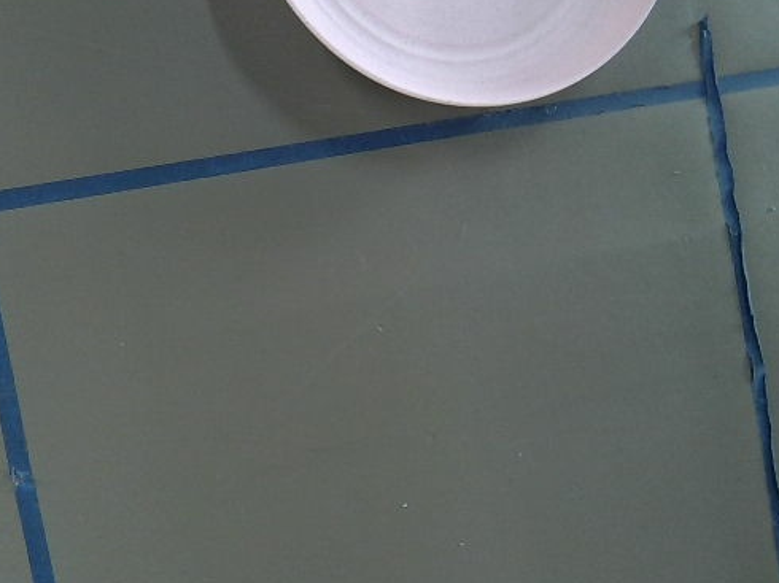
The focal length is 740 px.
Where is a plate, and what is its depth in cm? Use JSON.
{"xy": [461, 16], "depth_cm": 38.7}
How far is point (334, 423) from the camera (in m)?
0.390
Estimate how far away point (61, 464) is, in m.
0.370
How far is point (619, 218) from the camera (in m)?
0.412
